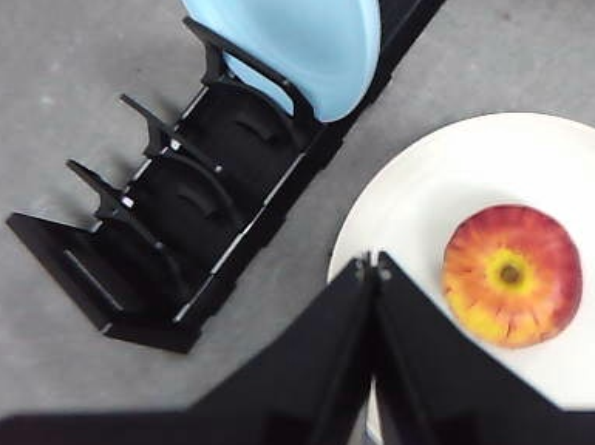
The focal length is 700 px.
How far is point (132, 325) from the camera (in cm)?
39.8
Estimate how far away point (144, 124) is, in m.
0.545
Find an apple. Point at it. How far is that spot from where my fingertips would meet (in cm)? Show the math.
Where the fingertips would meet: at (377, 302), depth ≈ 12.3 cm
Apple: at (512, 278), depth ≈ 33.1 cm
Forward = object depth − fingertip depth = 33.1 − 12.3 = 20.8 cm
Right of the fingertips ≈ 6.5 cm
Down from the fingertips ≈ 3.9 cm
Total distance = √(forward² + right² + down²) = √(20.8² + 6.5² + 3.9²) = 22.1 cm
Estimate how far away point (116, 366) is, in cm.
46.2
